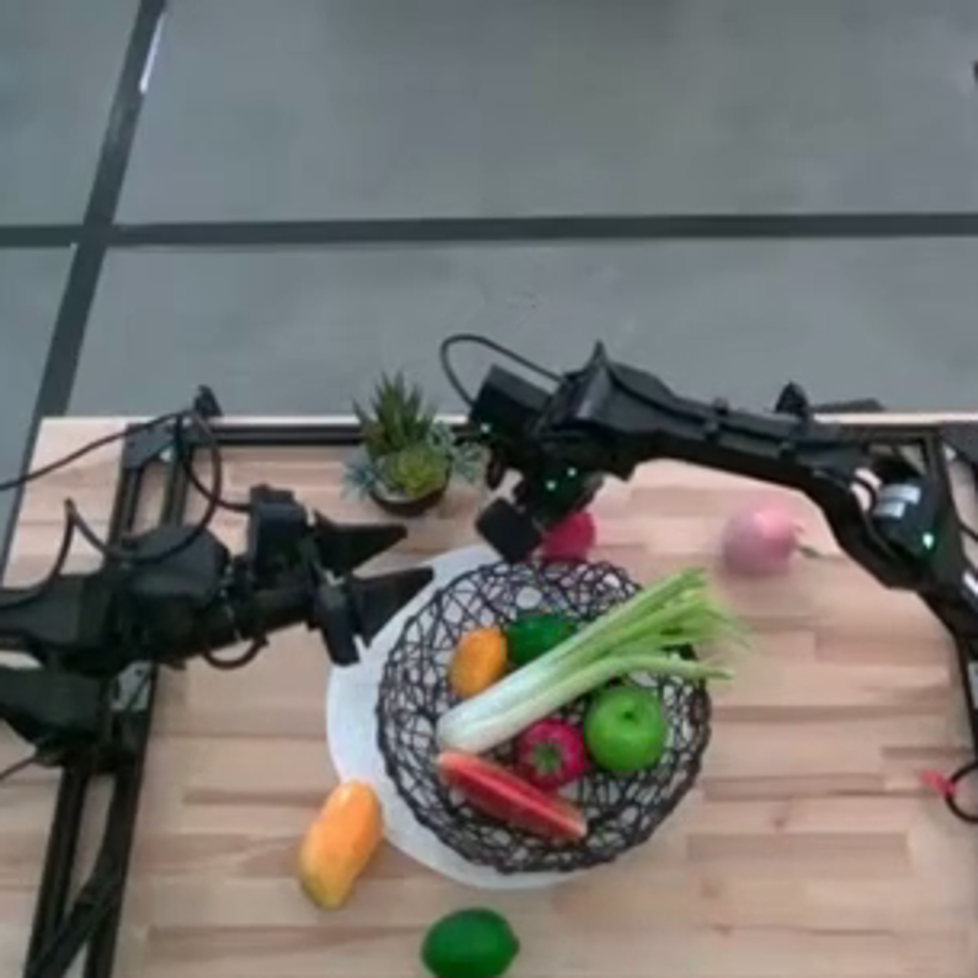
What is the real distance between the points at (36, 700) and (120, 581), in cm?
25.9
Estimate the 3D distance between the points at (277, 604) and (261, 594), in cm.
1.4
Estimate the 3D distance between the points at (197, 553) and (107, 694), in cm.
31.1
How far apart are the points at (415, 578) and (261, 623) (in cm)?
12.3
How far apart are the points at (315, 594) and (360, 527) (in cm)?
12.7
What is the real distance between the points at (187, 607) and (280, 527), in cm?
9.1
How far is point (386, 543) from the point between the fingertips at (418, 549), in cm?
4.3
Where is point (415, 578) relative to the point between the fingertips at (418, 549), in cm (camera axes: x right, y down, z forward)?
0.2, 2.4, -4.1
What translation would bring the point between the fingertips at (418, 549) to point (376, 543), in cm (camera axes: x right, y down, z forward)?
-3.8, -0.6, 2.7
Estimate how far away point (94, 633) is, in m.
0.757
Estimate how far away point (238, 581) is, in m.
0.780
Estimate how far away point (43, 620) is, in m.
0.753
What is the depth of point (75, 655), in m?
0.759
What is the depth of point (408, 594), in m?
0.803
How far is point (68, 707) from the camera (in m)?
0.904
